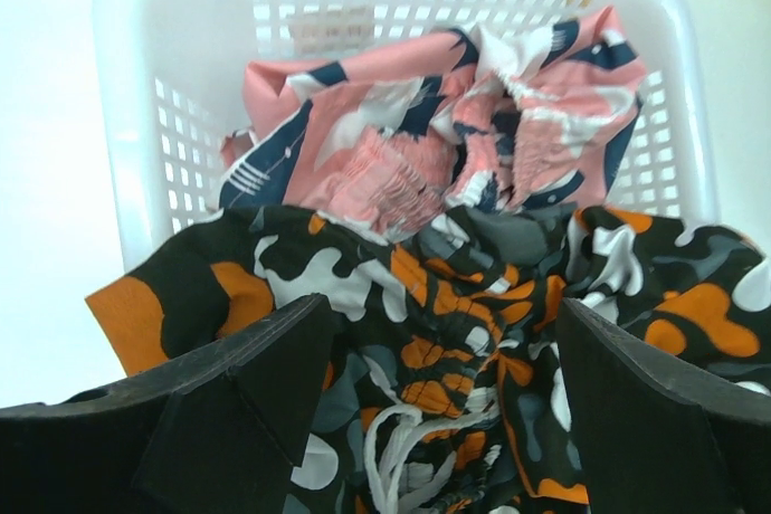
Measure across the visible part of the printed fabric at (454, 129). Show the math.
True size ≈ 19.1 cm
Edges: (229, 168), (637, 99)
Size in the image = sqrt((637 - 229)^2 + (168 - 99)^2) = 414 px
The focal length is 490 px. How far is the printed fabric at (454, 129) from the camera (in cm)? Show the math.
Distance from the camera = focal length * true size / size in the image = 490 * 19.1 / 414 = 22.6 cm
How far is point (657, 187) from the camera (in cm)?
26.5
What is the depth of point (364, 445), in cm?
19.4
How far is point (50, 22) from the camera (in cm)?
23.5
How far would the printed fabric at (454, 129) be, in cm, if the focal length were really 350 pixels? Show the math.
Distance from the camera = focal length * true size / size in the image = 350 * 19.1 / 414 = 16.1 cm
